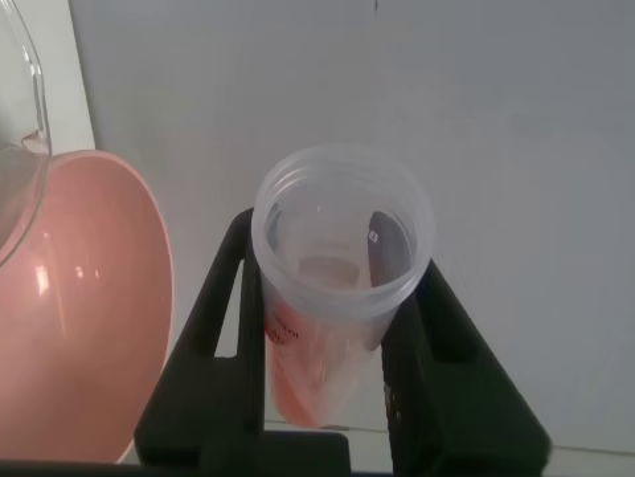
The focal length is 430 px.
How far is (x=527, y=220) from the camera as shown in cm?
29.1

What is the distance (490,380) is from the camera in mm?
77

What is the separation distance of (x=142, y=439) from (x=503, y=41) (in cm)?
27.5

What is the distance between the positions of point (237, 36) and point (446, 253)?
198mm

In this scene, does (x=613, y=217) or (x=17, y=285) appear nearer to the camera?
(x=17, y=285)

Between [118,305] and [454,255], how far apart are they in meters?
0.221

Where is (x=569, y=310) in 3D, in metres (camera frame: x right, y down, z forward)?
(0.174, 0.050, 0.311)

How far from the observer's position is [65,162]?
0.530ft

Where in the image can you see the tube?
[341,270]

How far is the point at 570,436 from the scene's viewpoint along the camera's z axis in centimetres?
34.8

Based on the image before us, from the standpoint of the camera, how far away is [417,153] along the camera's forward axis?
11.08 inches

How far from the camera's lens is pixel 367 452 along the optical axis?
0.369 metres

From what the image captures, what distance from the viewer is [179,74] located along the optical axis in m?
0.275

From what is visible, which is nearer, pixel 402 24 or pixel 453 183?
pixel 402 24

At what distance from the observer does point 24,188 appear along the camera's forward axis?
14.4 centimetres

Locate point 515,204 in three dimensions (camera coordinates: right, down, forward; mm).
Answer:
(127, -22, 288)

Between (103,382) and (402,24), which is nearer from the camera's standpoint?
(103,382)

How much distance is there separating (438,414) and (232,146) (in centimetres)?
24.9
